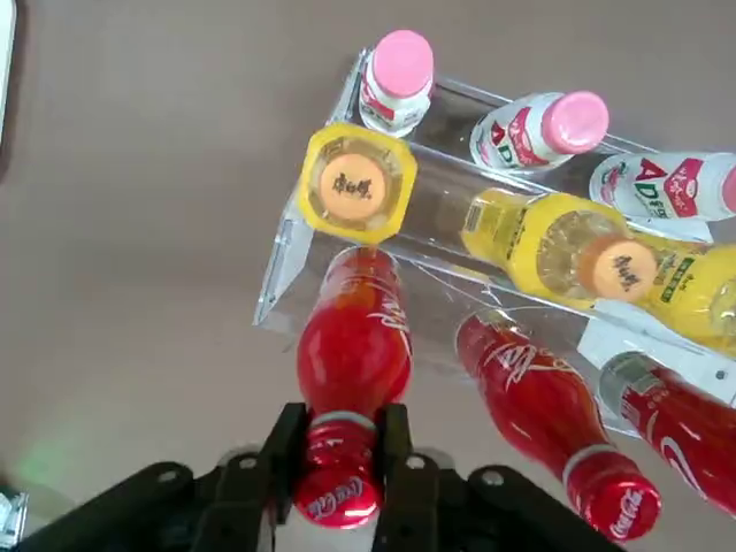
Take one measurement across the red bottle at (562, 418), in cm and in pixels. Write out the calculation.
Physical size ≈ 4.2 cm
Edge pixels: (526, 455), (589, 393)
Apparent size = sqrt((589 - 526)^2 + (455 - 393)^2) = 88 px
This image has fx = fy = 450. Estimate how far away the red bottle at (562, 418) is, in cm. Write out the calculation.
Distance from the camera = focal length * physical size / apparent size = 450 * 4.2 / 88 = 21.5 cm
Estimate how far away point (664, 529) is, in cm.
59.2
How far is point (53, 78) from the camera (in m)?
0.476
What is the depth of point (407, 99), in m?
0.303
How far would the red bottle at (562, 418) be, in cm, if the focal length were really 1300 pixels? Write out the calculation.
Distance from the camera = focal length * physical size / apparent size = 1300 * 4.2 / 88 = 62.0 cm
